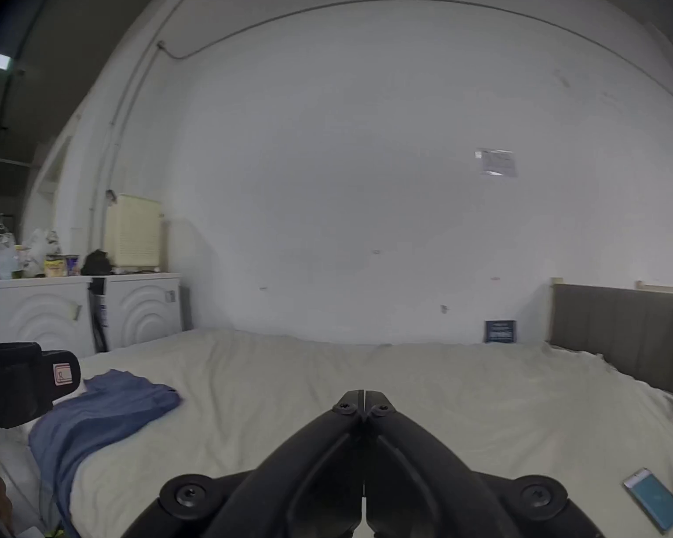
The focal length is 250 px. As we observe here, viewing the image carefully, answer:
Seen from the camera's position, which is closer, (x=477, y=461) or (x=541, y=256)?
(x=477, y=461)

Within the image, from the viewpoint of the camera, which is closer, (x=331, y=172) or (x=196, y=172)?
(x=331, y=172)

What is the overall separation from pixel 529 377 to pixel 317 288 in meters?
1.048

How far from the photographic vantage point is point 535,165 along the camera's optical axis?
101.9 centimetres

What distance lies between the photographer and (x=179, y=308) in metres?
1.404

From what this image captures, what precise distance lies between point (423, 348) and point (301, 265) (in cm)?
75.3

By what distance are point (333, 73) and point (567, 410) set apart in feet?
6.543

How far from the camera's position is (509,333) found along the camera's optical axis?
104.5cm

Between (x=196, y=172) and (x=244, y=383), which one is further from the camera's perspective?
(x=196, y=172)

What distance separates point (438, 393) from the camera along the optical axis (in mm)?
601

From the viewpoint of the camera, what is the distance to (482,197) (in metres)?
1.108

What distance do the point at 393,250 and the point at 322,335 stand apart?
57.6 centimetres

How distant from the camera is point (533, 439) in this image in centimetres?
31.3

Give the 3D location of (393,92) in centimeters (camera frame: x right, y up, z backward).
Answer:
(31.0, 105.5, -122.9)

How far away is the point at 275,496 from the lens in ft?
0.142

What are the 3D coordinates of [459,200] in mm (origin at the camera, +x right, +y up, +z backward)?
(616, 357, -1140)

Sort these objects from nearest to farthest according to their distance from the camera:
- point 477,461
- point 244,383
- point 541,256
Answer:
point 477,461 → point 244,383 → point 541,256

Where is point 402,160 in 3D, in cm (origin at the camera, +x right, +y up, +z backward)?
(33.5, 58.1, -121.7)

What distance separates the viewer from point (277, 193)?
1389 mm

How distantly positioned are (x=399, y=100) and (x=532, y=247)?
1106 millimetres

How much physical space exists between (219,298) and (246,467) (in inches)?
50.85

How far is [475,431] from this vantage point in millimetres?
402

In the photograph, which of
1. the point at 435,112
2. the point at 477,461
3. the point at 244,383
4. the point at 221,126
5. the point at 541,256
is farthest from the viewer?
the point at 221,126
